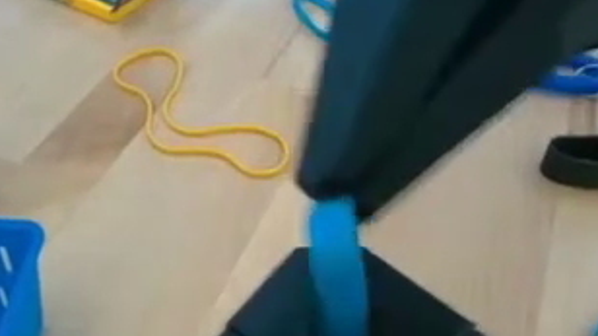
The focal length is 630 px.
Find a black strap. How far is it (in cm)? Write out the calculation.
Pixel: (597, 162)
Endpoints: (597, 136), (597, 189)
Apparent size = 189 - 136 = 53 px
Real size ≈ 3.0 cm
Depth = focal length * real size / apparent size = 630 * 3.0 / 53 = 35.7 cm
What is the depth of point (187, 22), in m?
0.45
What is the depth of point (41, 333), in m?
0.28
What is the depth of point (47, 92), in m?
0.40
